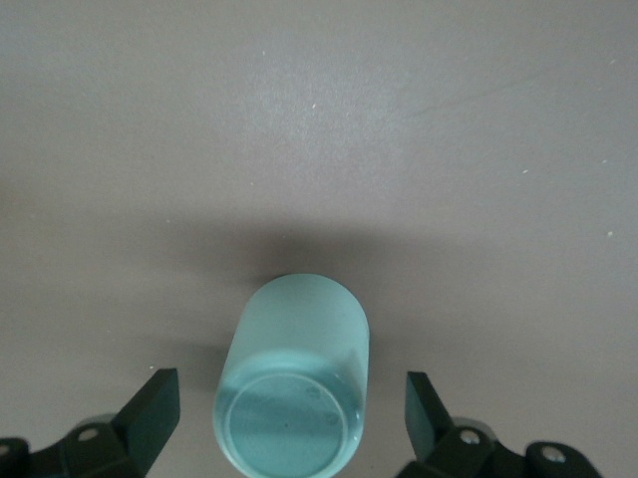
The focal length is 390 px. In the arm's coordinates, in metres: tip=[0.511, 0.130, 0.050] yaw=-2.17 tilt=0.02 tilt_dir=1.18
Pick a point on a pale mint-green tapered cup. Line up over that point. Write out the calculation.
Pale mint-green tapered cup: pixel (291, 383)
Spot straight below the gripper: (296, 380)
Error right in the picture: about 0.001 m
Error up in the picture: about 0.013 m
Picture right, in the arm's axes = (cos(yaw), sin(yaw)) = (cos(-2.17), sin(-2.17)) = (-0.564, -0.826)
Picture up, in the arm's axes = (-sin(yaw), cos(yaw)) = (0.826, -0.564)
Move = error right * picture right + error up * picture up = 0.001 * (-0.564, -0.826) + 0.013 * (0.826, -0.564) = (0.010, -0.008) m
Goal = tip + move = (0.511, 0.130) + (0.010, -0.008) = (0.521, 0.122) m
Distance to move = sqrt(0.010^2 + (-0.008)^2) = 0.013 m
Lined up before moving (within 0.02 m)? 0.013 < 0.02, so yes
